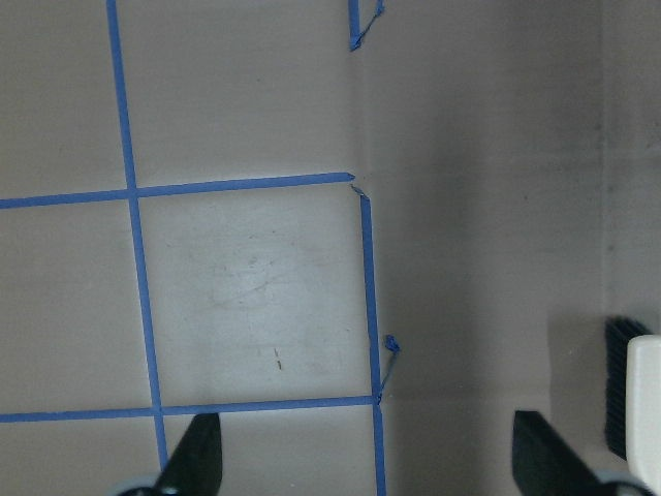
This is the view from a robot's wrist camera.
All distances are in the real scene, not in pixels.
The distance of the spot at pixel x=67, y=61 from the spot at pixel x=300, y=190 is about 27 cm.
Seen from the camera, the spot at pixel x=300, y=190 lies at a depth of 49 cm.
The scene depth at the spot at pixel x=49, y=183 is 50 cm.
The distance from the spot at pixel x=229, y=109 to the spot at pixel x=38, y=32 is 21 cm.
The actual distance between the spot at pixel x=49, y=183 and the spot at pixel x=392, y=434 is close to 45 cm.
